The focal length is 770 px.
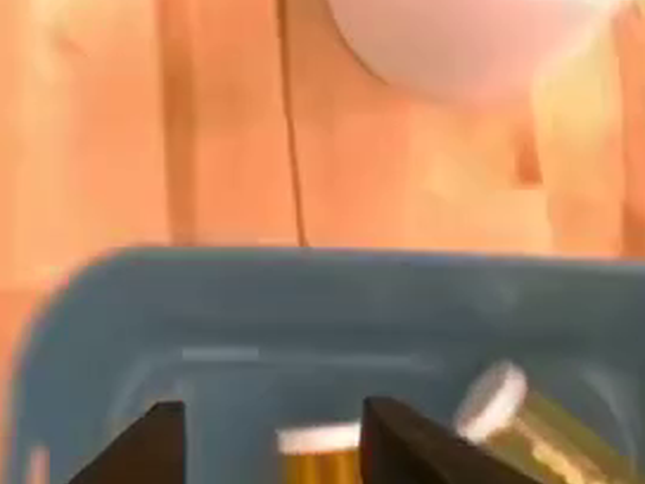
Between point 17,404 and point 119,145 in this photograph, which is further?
point 119,145

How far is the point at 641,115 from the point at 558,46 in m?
0.061

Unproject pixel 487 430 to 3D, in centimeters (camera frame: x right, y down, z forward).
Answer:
(5.0, 5.8, 24.3)

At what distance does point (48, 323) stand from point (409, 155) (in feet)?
0.490

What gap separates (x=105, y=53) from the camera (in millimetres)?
275

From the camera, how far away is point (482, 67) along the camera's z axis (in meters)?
0.259

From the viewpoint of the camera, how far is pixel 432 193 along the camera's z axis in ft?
0.913

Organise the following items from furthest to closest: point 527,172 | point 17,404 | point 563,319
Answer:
1. point 527,172
2. point 563,319
3. point 17,404

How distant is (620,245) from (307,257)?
0.468 feet

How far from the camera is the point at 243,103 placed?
0.277 metres

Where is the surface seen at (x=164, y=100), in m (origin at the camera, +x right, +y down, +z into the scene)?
(-0.056, -0.050, 0.274)

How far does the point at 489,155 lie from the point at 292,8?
0.287 feet

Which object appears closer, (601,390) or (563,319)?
(563,319)

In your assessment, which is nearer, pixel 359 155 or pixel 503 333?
pixel 503 333

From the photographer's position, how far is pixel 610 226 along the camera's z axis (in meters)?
0.284

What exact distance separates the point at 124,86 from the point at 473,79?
11.8cm

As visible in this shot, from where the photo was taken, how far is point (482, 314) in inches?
9.01

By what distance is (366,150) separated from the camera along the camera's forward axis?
279mm

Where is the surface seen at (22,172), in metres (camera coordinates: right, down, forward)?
(-0.104, -0.025, 0.260)

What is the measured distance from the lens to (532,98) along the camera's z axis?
29.2 centimetres

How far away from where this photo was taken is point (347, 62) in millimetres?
286

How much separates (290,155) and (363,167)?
2.6 centimetres

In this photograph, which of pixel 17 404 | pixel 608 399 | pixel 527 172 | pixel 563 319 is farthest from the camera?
pixel 527 172
